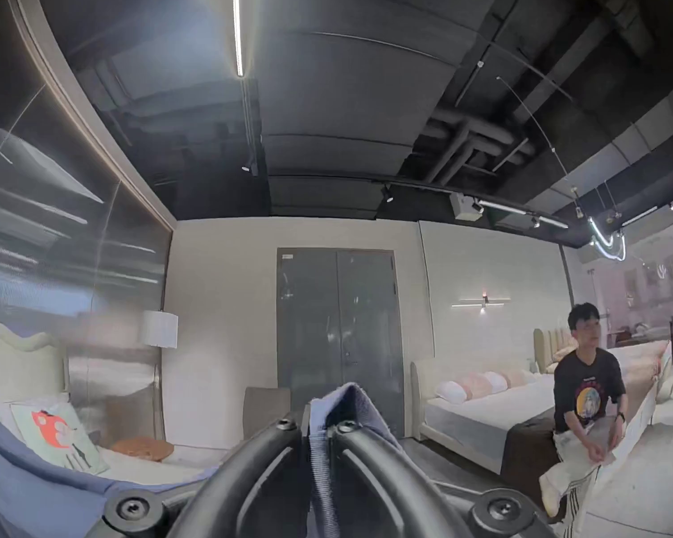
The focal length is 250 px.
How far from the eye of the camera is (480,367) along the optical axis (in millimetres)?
2619

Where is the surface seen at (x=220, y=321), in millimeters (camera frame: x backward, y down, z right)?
(-2573, 558, -1286)

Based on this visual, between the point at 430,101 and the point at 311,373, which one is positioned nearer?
the point at 430,101

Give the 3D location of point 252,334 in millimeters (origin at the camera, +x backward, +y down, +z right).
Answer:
(-2591, 703, -919)

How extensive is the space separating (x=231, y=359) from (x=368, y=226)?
2323 millimetres

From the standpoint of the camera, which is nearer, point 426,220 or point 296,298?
point 296,298

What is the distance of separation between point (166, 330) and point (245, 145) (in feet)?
8.227

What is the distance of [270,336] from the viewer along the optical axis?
262.1 cm

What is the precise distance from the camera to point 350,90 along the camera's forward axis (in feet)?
4.959

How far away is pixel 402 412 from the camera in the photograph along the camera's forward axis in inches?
101.91

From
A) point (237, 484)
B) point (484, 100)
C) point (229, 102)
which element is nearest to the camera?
point (237, 484)

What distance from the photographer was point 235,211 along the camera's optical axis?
10.011 ft

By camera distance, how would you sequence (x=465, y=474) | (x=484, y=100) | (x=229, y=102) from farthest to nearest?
(x=484, y=100)
(x=229, y=102)
(x=465, y=474)

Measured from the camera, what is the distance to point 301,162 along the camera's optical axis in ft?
7.366

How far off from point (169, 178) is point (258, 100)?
7.949 ft

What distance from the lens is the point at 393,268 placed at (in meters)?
3.129

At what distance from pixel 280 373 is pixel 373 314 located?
125.3 centimetres

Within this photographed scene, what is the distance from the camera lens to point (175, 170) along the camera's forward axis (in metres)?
3.152

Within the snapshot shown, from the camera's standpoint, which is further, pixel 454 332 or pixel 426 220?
pixel 426 220

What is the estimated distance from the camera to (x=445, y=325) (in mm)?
2988

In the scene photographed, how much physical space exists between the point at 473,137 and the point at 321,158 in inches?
85.16

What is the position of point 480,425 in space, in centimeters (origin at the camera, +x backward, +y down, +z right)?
(-148.7, 115.6, 113.0)

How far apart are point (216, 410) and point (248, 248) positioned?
1896mm
